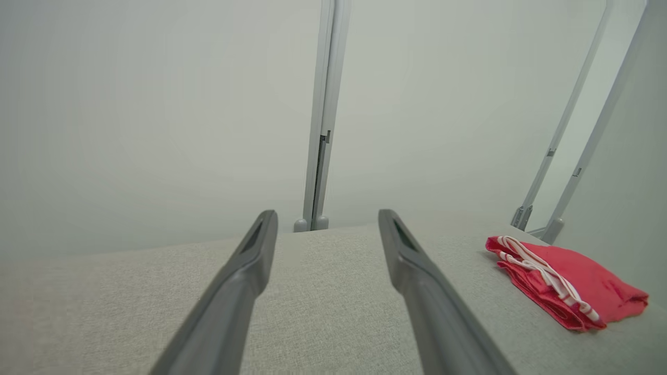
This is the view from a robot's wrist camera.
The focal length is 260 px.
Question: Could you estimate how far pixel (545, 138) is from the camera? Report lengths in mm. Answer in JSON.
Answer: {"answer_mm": 1013}

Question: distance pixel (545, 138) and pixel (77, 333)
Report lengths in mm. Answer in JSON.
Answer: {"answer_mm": 1408}

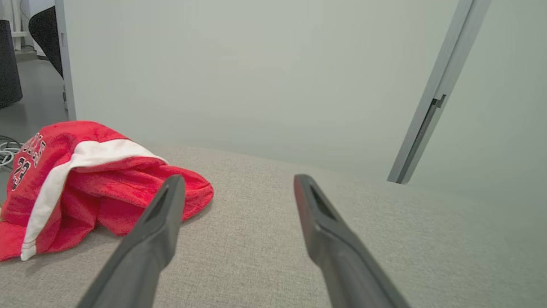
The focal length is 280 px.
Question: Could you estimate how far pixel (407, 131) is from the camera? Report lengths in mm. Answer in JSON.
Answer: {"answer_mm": 777}

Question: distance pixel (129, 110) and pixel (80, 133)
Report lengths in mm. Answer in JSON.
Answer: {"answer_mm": 604}

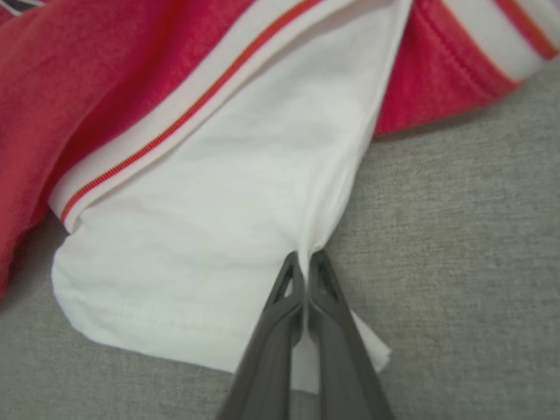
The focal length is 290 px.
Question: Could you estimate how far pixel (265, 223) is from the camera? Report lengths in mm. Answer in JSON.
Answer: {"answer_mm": 100}

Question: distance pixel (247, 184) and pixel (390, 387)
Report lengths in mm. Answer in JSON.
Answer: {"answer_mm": 79}

